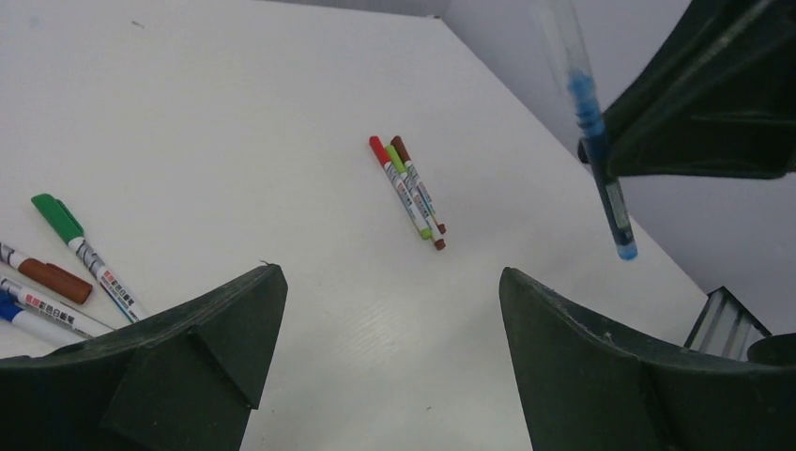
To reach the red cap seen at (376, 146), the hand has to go left.
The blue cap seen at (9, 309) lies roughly 9 inches from the fingertips.
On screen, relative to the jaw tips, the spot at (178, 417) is lower.
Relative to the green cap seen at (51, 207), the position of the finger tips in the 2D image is lower.
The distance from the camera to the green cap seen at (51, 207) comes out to 11 inches.
